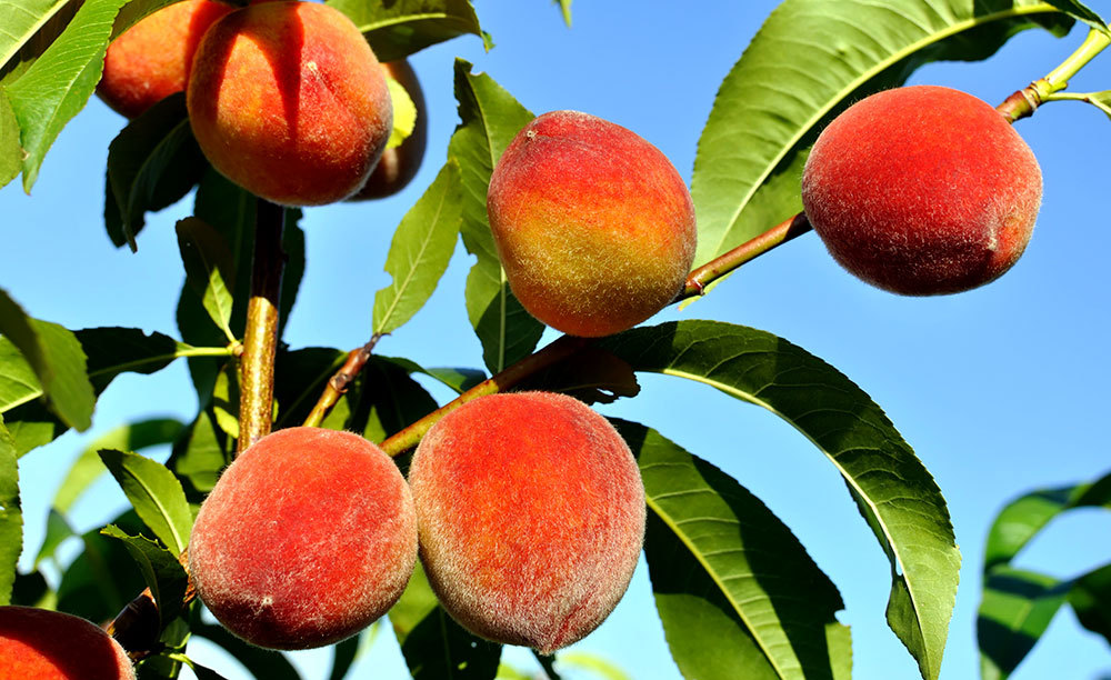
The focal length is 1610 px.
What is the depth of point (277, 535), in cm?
40.1
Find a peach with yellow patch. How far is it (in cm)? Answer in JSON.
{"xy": [527, 517], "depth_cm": 40.6}
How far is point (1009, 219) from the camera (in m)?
0.429
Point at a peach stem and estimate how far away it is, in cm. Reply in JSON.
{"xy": [261, 328], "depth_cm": 48.4}
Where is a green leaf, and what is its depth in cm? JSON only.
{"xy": [474, 175], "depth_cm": 50.1}
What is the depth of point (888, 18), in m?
0.498
